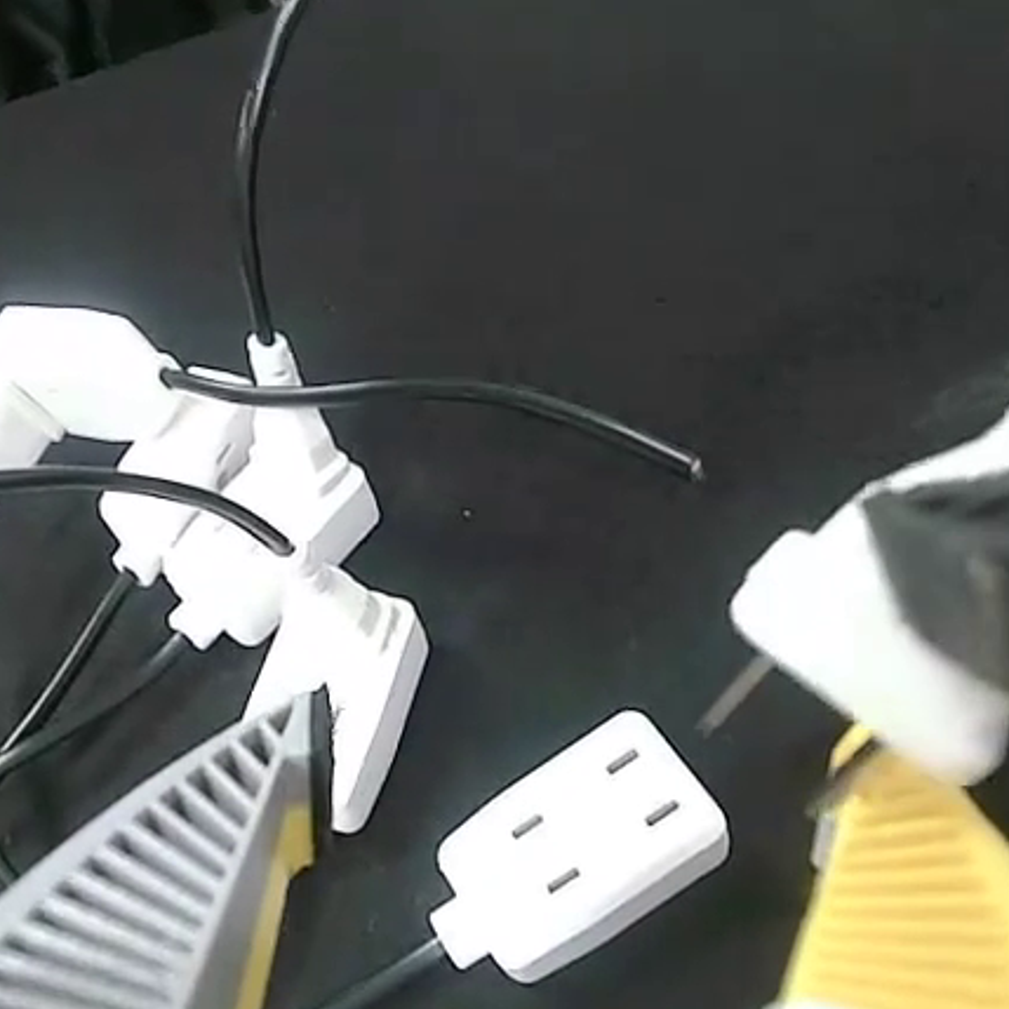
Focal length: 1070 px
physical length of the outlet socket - 5.8 cm.
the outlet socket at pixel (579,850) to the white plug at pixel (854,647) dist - 10.9 cm.
